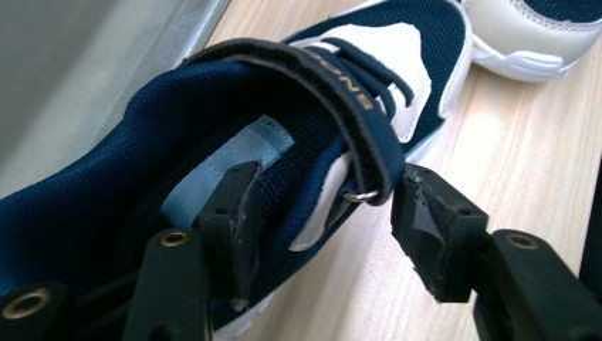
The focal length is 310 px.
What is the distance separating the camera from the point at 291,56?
0.093 metres

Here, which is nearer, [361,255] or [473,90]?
[361,255]

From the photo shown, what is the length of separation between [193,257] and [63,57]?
195 millimetres

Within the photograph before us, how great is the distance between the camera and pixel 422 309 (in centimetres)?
15.6

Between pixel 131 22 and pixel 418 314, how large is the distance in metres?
0.239

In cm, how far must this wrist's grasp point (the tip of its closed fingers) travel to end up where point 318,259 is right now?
6.3

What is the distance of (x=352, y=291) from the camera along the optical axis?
159mm

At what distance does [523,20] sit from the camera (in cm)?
14.9

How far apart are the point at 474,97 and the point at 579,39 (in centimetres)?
5.1

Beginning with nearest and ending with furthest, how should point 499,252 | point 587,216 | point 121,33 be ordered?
point 499,252
point 587,216
point 121,33

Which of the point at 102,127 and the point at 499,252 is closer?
the point at 499,252

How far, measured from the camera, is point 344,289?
15.9cm

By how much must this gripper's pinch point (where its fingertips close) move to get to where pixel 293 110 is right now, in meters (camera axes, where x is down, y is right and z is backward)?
(-0.030, -0.013, -0.001)

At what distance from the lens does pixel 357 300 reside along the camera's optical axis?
0.517ft

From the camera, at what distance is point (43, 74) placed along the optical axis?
184 millimetres

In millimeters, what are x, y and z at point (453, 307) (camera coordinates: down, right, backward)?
(70, 78, -156)

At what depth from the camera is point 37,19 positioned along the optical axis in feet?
0.635

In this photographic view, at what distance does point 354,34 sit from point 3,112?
202 mm

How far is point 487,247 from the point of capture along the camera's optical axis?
0.070 m

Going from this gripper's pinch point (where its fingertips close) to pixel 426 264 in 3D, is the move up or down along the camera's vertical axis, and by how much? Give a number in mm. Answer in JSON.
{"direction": "down", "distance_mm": 17}

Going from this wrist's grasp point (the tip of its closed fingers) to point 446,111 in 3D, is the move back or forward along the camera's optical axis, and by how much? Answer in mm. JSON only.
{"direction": "forward", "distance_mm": 29}

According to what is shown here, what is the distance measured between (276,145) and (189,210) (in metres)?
0.038

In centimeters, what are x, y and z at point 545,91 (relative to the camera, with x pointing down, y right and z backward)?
(-4.9, 15.0, -18.7)

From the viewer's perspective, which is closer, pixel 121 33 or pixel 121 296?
pixel 121 296

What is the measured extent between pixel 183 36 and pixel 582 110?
24.7 centimetres

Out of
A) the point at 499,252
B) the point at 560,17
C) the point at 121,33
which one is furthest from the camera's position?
the point at 121,33

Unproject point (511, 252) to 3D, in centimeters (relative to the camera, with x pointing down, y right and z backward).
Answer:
(1.7, 4.4, -6.3)
